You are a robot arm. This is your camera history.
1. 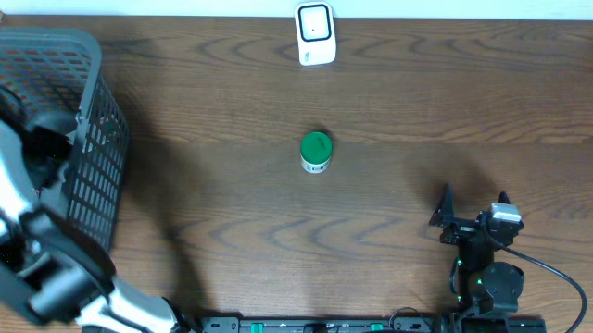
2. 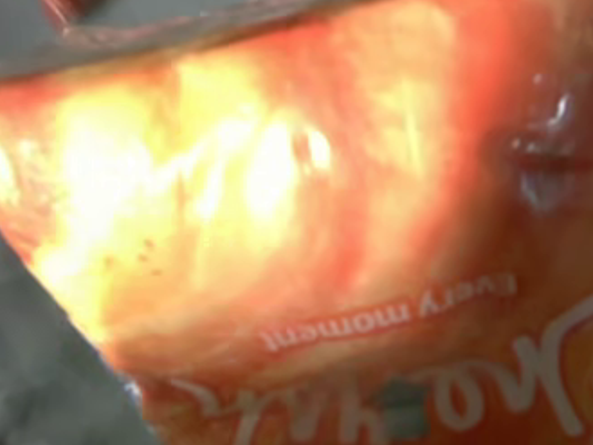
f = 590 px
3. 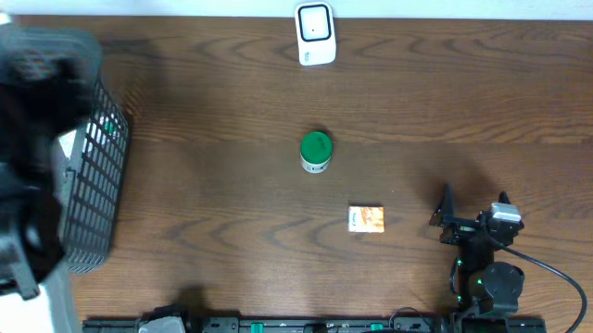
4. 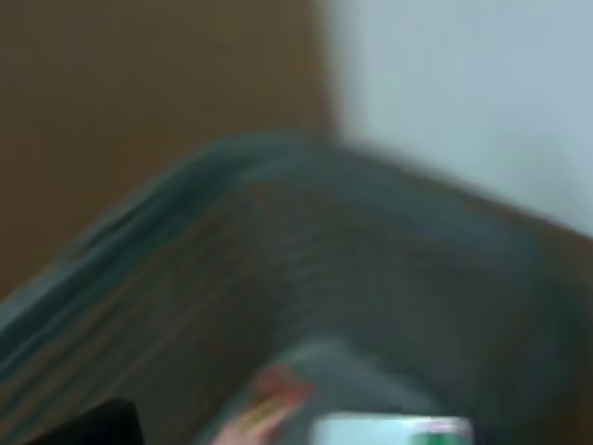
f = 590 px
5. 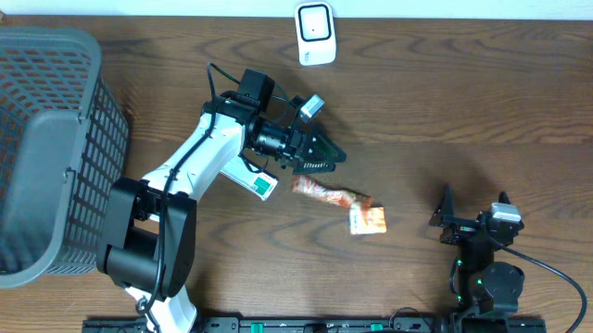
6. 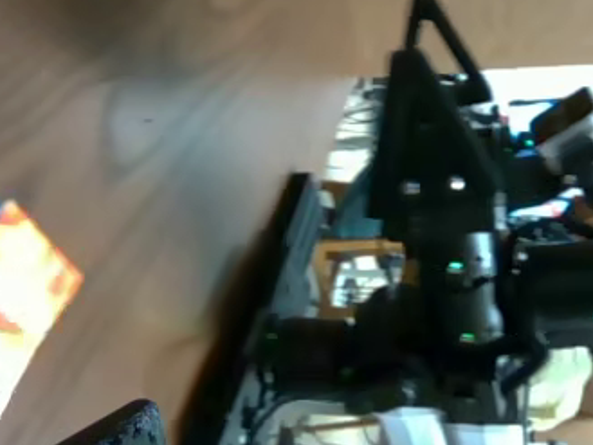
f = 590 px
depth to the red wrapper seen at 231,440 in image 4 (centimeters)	54
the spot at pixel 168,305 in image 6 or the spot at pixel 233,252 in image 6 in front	spot at pixel 168,305 in image 6
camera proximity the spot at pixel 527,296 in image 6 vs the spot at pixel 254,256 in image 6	spot at pixel 527,296 in image 6
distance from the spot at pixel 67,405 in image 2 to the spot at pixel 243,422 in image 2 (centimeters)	17
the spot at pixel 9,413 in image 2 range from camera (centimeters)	22
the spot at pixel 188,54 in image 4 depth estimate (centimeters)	59
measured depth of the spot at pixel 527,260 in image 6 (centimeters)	33
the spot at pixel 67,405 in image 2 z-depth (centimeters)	22
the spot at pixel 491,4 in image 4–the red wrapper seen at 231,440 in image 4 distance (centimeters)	49
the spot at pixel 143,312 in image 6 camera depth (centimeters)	37
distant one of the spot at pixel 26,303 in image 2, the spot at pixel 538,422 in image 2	spot at pixel 26,303 in image 2
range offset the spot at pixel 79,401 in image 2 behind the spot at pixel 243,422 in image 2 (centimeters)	15
